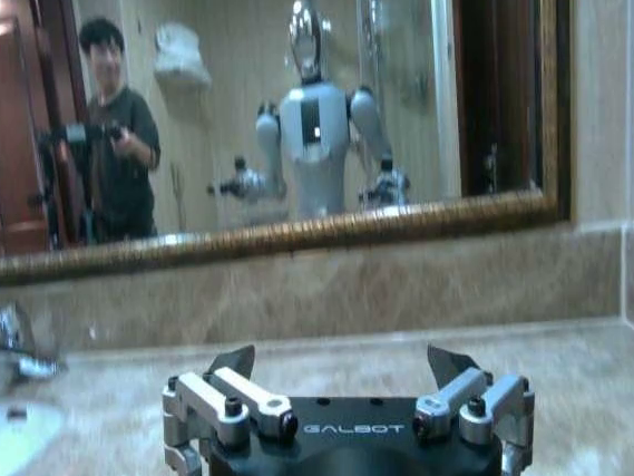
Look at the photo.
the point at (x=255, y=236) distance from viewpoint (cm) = 68
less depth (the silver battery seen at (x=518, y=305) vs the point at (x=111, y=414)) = not in frame
